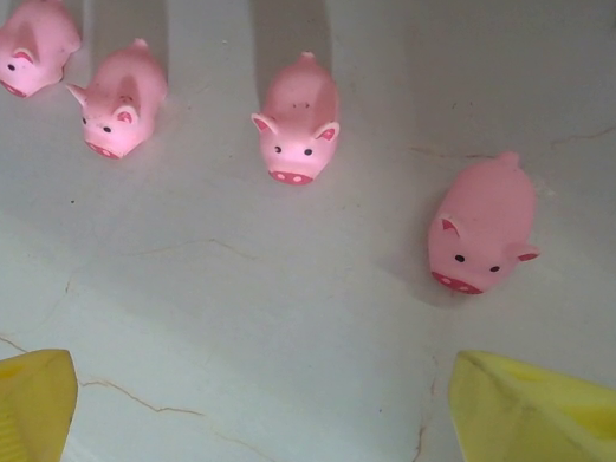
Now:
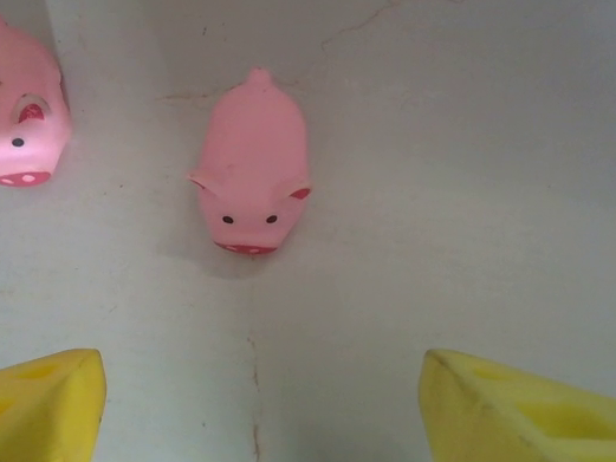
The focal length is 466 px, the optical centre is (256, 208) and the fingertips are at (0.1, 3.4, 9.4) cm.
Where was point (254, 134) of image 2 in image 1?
[499, 201]
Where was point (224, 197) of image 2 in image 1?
[464, 241]
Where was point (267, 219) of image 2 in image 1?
[491, 268]
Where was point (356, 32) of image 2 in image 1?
[585, 141]
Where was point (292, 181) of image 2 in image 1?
[523, 245]
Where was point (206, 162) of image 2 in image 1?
[453, 210]
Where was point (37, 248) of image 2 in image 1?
[282, 232]
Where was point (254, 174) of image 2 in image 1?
[493, 231]
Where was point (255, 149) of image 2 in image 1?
[498, 212]
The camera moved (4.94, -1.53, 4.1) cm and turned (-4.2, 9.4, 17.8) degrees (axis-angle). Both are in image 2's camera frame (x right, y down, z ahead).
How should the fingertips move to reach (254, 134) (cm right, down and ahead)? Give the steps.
In image 1: (499, 201)
Lens distortion: small
With the camera's turn undone = (499, 201) rotated by (4.2, -9.4, -17.8) degrees = (394, 110)
Disparity in x = 394 - 254 = 140 px
Pixels from centre = 394 - 256 = 138 px
Depth = (focal length * move right - pixels from centre * move ahead) / disparity = (466 * 4.94 - 138 * 4.1) / 140 = (2302.04 - 565.8) / 140 = 1736.24 / 140 = 12.4 cm
Right of the camera = (x - centre x) * depth / focal length = (254 - 256) * 12.4 / 466 = -0.1 cm
Down from the camera = (y - centre y) * depth / focal length = (134 - 208) * 12.4 / 466 = -2.0 cm
From the fingertips = (right, down, depth) - fingertips = (-0.1, -2.0, 12.4) - (0.1, 3.4, 9.4) = (-0.2, -5.4, 3.0) cm
Would the fingertips close on that exact spot? no
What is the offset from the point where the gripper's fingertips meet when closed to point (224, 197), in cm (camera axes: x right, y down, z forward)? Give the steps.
In image 1: (464, 241)
Lens distortion: small
With the camera's turn undone = (464, 241) rotated by (4.2, -9.4, -17.8) degrees = (374, 156)
Disparity in x = 374 - 224 = 150 px
Pixels from centre = 374 - 256 = 118 px
Depth = (focal length * move right - pixels from centre * move ahead) / disparity = (466 * 4.94 - 118 * 4.1) / 150 = (2302.04 - 483.8) / 150 = 1818.24 / 150 = 12.1 cm
Right of the camera = (x - centre x) * depth / focal length = (224 - 256) * 12.1 / 466 = -0.8 cm
Down from the camera = (y - centre y) * depth / focal length = (197 - 208) * 12.1 / 466 = -0.3 cm
From the fingertips = (right, down, depth) - fingertips = (-0.8, -0.3, 12.1) - (0.1, 3.4, 9.4) = (-0.9, -3.7, 2.7) cm
Would the fingertips close on that exact spot? no
